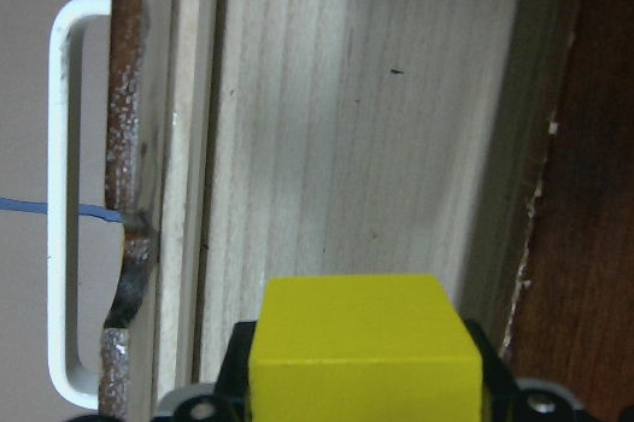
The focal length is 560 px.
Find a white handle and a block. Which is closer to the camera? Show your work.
White handle: pixel (75, 382), depth ~ 23.0 cm
Block: pixel (359, 356), depth ~ 11.9 cm
Depths: 11.9 < 23.0
Closer: block
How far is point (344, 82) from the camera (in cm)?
23.5
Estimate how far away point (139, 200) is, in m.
0.176
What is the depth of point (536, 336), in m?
0.167
